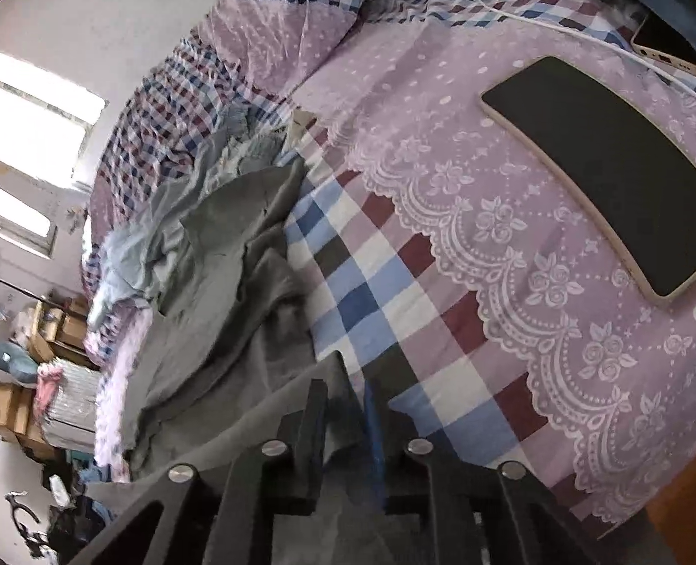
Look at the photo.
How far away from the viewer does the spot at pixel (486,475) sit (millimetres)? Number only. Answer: 64
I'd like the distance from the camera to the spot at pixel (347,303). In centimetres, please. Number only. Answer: 18.3
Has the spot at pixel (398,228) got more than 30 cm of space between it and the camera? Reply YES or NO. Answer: NO.
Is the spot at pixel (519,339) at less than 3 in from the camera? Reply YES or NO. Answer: NO.
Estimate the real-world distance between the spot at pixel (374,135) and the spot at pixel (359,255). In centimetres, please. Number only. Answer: 12.0
